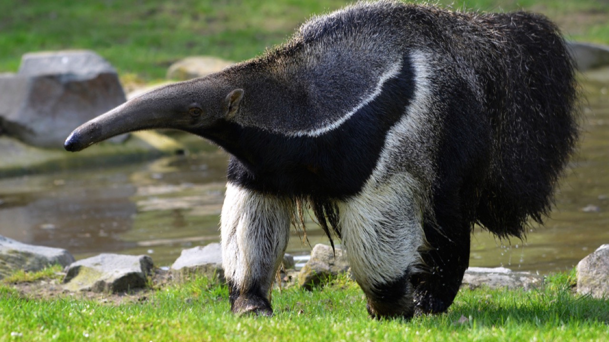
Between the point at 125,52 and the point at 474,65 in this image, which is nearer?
the point at 474,65

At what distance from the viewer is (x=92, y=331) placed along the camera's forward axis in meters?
8.70

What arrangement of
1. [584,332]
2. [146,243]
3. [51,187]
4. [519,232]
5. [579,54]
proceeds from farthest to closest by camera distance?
[579,54]
[51,187]
[146,243]
[519,232]
[584,332]

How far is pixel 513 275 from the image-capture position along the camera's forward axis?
47.0ft

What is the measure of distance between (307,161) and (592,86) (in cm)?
3428

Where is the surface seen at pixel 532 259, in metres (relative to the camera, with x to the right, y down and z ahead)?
(2.26, 0.88, 16.33)

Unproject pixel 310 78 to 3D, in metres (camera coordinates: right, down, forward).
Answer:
(0.04, -0.58, 10.28)

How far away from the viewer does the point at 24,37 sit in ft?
167

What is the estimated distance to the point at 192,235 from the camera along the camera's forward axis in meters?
19.2

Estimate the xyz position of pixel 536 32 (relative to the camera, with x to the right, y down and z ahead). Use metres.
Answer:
(1.90, -1.14, 13.45)

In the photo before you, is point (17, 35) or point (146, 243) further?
point (17, 35)

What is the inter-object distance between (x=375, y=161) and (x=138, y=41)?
142ft

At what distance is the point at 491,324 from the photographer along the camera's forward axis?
10.0 m

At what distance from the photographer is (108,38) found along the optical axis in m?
53.0

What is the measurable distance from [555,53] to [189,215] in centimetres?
876

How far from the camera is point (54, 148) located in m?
30.8

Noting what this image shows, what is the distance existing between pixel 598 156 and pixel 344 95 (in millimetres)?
17119

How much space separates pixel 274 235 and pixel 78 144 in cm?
237

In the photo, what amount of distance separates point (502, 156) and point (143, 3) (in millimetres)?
49803

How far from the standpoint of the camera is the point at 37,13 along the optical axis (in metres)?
56.8

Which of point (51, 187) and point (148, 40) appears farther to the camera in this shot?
point (148, 40)

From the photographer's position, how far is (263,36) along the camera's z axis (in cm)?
5466

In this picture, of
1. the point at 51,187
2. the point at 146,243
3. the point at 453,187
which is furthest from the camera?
the point at 51,187
